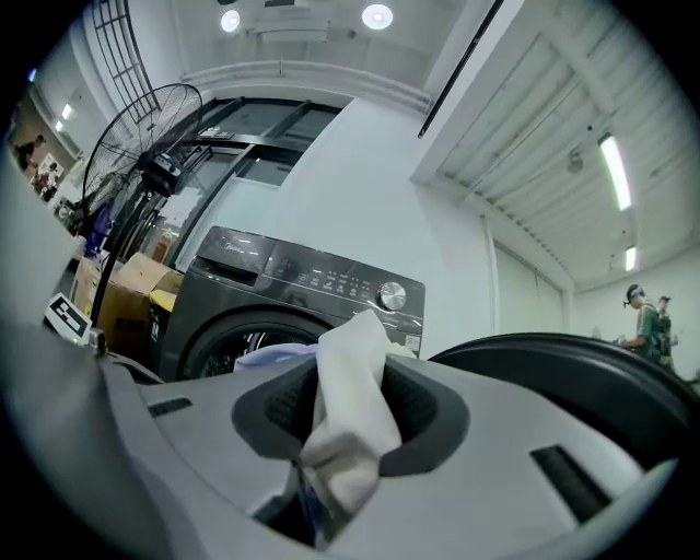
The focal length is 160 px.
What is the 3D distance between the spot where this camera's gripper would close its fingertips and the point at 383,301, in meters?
0.264

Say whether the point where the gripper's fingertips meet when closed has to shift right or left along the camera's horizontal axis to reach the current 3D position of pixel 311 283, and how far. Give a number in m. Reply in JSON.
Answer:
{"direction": "left", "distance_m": 0.073}

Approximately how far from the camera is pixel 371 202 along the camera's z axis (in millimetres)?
1452

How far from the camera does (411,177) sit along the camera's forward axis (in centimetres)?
168.4

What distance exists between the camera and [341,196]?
1408 mm

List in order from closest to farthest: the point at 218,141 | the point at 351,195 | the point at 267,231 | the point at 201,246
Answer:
the point at 201,246 → the point at 267,231 → the point at 351,195 → the point at 218,141

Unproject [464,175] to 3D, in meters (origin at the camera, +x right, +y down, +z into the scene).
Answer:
(1.468, -1.243, 1.659)

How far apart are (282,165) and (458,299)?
103.76 inches

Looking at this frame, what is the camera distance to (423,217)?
1.549 meters

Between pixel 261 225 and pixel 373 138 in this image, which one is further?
pixel 373 138

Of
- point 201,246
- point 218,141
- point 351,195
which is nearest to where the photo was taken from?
point 201,246

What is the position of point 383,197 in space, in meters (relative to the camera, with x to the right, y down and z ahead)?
(0.336, -0.740, 1.507)

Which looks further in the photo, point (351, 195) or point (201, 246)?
point (351, 195)

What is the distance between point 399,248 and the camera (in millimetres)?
1363

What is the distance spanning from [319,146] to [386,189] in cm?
92.6

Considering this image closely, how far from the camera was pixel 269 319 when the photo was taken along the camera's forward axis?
0.318 metres

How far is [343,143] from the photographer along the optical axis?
166.9 centimetres

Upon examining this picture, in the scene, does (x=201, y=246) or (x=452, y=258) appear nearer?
(x=201, y=246)

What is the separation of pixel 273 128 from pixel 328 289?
3206 mm

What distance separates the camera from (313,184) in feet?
4.546

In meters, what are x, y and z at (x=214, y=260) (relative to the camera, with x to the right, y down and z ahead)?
(-0.313, -0.029, 0.322)

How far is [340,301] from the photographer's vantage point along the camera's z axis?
1.132 ft

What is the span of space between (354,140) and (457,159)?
50.18 inches

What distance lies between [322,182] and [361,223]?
56.2 cm

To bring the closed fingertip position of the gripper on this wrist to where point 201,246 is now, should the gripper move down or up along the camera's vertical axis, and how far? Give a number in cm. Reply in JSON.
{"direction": "up", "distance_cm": 12.0}

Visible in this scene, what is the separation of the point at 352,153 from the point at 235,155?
5.403ft

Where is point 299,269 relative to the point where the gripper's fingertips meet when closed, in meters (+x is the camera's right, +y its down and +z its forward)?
(-0.100, -0.061, 0.239)
